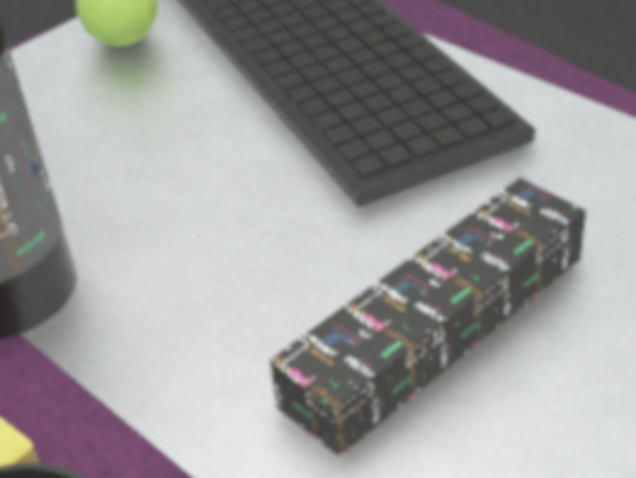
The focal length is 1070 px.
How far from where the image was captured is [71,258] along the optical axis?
2.027ft

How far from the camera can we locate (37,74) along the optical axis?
807 millimetres

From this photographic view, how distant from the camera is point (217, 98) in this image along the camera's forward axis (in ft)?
2.50

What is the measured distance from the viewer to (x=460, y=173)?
2.217 feet

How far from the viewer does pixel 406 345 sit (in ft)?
1.69

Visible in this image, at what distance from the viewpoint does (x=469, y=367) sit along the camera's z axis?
0.55m

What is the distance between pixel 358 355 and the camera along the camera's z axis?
51.2 centimetres

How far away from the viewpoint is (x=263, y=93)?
2.455 feet

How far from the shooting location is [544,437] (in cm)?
51.3
